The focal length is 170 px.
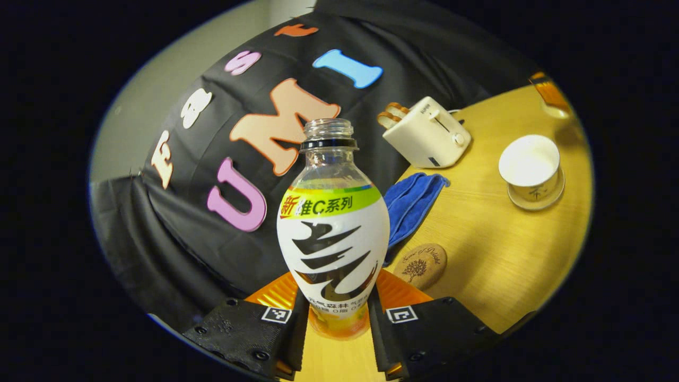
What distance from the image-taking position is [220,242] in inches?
22.10

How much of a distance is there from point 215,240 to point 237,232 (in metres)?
0.130

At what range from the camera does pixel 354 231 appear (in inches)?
2.74

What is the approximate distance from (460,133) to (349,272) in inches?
14.46

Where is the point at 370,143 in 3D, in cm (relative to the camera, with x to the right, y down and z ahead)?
(10.2, -19.5, 54.3)

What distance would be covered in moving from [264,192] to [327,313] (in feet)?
1.801

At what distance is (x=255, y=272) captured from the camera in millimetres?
581

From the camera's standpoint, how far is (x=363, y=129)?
53.4 cm

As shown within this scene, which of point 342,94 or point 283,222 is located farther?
point 342,94

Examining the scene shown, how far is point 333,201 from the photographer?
2.76 inches

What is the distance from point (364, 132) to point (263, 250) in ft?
2.048

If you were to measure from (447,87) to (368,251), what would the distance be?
2.756 feet

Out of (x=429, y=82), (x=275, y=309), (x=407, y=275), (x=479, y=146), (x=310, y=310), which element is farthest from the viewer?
(x=429, y=82)

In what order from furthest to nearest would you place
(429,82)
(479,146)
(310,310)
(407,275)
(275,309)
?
1. (429,82)
2. (479,146)
3. (407,275)
4. (310,310)
5. (275,309)

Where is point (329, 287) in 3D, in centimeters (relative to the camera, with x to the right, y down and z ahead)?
(-0.5, 5.3, 7.4)

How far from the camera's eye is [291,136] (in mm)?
524

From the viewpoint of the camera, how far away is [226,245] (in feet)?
1.855

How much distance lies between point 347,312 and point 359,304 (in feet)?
0.037

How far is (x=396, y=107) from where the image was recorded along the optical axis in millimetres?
333

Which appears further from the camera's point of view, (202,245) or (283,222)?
(202,245)

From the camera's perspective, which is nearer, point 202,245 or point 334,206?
point 334,206

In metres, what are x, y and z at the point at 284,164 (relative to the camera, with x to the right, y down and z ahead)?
(-0.186, -0.113, 0.540)

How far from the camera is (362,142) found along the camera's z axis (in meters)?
0.541
